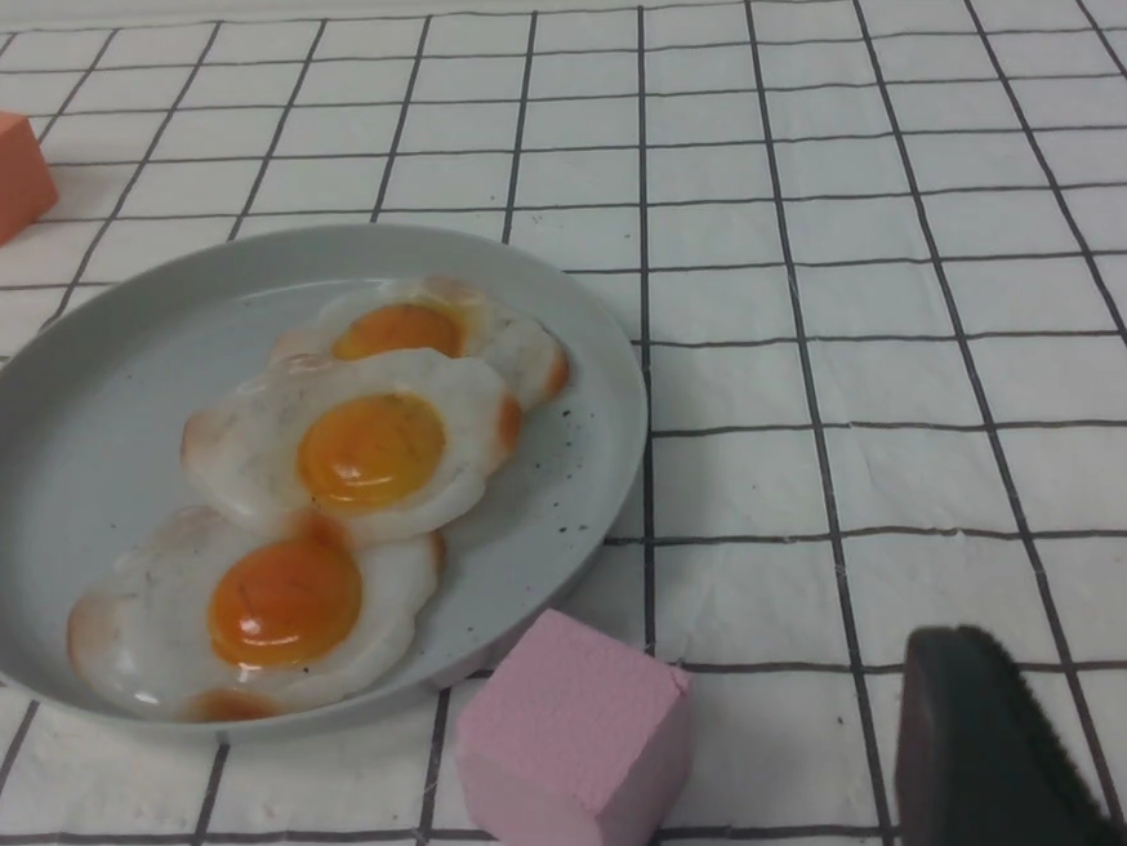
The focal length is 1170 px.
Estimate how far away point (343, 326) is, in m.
0.358
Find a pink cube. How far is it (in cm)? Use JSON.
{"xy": [571, 743], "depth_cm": 21.9}
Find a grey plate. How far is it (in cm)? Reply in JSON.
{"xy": [56, 489], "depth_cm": 31.8}
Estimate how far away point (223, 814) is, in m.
0.249
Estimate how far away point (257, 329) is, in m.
0.366
